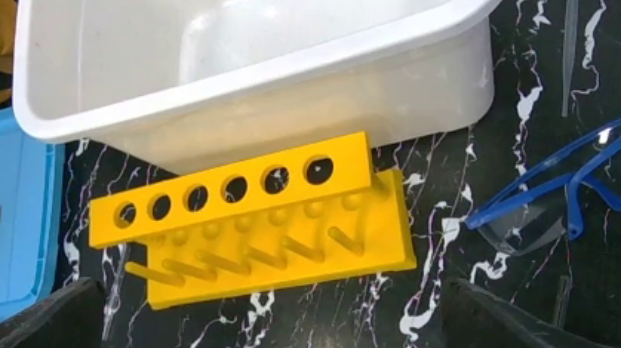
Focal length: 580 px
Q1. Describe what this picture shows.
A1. A yellow rack with round holes and pegs sits beside a white plastic bin on a black marbled surface, with blue-framed safety glasses to the right and part of a blue tray at the left.

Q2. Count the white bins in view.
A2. There is one white bin.

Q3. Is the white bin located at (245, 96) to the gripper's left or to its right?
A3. left

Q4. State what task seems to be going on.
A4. The gripper seems to be working around a test tube rack, perhaps to handle test tubes, though none is held.

